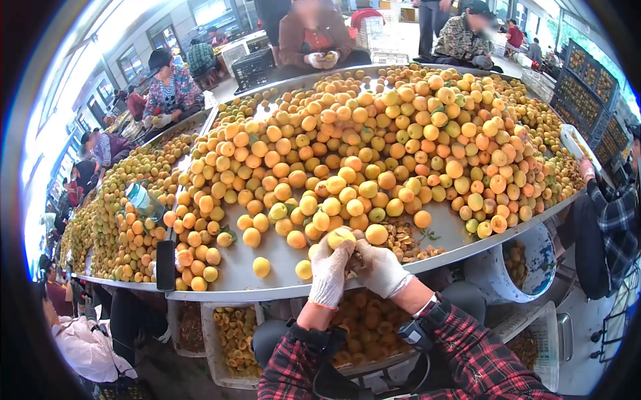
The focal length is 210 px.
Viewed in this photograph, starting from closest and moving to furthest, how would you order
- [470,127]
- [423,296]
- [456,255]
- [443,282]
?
[423,296]
[456,255]
[470,127]
[443,282]

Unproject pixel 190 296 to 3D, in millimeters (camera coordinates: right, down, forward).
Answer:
(-422, 263, 429)

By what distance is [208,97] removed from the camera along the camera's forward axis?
5.572 feet

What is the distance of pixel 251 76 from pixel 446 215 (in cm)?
195.9

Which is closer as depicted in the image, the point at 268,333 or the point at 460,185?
the point at 268,333

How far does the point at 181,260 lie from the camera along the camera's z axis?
0.459 m

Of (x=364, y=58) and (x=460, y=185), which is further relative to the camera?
(x=364, y=58)

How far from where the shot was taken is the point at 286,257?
54.8 cm

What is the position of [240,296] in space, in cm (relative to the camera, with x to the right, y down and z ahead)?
(-24.3, 22.8, 42.9)

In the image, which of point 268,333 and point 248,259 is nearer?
point 268,333

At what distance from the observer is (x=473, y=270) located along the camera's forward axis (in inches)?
27.20

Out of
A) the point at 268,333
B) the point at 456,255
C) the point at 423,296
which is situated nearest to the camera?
the point at 423,296

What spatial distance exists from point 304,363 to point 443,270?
71.6 centimetres

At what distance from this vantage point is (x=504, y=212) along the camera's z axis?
423 mm

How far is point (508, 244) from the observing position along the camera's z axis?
0.662 metres

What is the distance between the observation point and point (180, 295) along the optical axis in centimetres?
42.8

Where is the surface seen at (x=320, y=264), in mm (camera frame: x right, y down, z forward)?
(-31, 102, 337)

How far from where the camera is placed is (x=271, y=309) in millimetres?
821

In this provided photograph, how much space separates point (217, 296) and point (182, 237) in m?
0.269

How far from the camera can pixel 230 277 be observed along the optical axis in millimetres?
509

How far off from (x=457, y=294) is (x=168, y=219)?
86.0 centimetres

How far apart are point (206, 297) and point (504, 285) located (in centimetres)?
87.3

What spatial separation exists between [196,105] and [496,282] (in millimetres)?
2077
